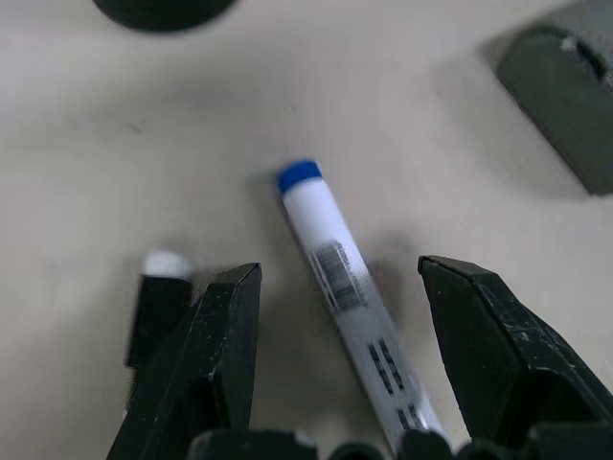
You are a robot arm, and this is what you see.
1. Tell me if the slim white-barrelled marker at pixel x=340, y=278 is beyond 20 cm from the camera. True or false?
False.
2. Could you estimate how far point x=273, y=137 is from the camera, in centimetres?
12.3 cm.
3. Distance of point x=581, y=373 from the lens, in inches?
2.4 in.
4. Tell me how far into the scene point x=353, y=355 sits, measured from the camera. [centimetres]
9.9 cm.
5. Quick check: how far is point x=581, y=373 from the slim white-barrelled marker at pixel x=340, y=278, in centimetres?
5.6 cm.
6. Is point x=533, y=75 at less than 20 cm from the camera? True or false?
True.
